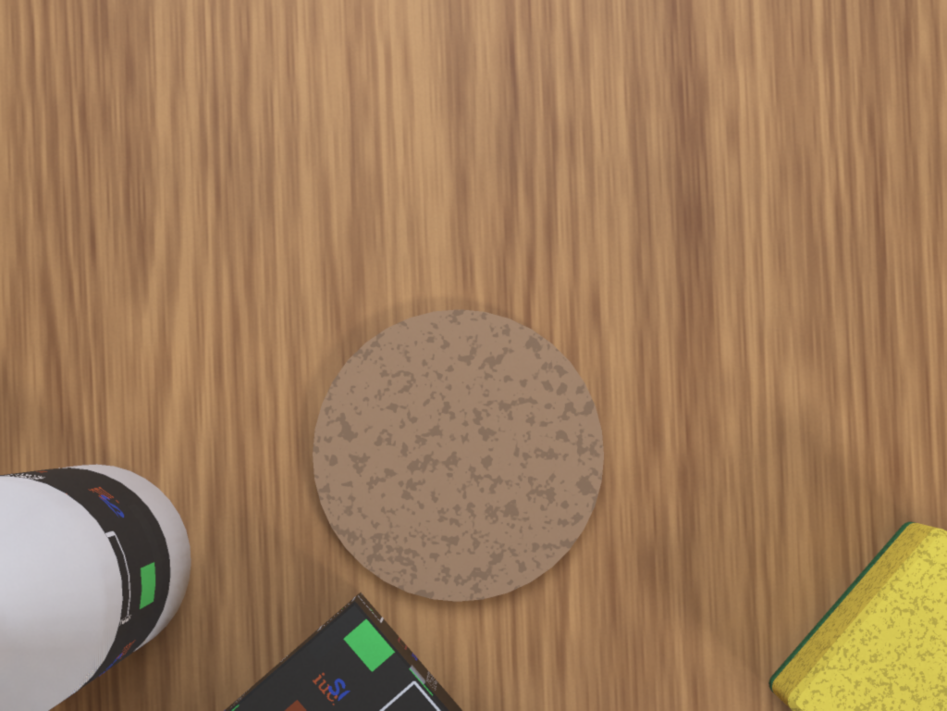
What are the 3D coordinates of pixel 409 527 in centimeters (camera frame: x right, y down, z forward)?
(-2.0, 5.3, 58.5)

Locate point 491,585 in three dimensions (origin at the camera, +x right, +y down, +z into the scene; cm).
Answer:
(0.6, 7.1, 58.5)

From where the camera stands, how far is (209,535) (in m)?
0.59

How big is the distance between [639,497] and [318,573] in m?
0.10

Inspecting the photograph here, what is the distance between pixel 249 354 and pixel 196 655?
0.311 ft

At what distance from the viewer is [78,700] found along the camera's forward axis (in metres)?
0.59

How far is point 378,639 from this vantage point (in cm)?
55.8

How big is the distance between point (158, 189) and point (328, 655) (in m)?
0.15

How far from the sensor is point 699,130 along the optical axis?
1.946 ft

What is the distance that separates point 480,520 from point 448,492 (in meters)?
0.01

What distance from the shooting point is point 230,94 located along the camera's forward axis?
0.59 metres

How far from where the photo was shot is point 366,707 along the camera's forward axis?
1.828 feet

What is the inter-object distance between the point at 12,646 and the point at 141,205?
0.683ft

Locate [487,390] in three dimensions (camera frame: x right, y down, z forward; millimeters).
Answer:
(4, 11, 586)

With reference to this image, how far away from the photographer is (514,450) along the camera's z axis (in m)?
0.59

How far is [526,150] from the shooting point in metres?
0.59

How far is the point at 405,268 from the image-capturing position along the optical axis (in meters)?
0.59

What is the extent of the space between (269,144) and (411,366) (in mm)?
82
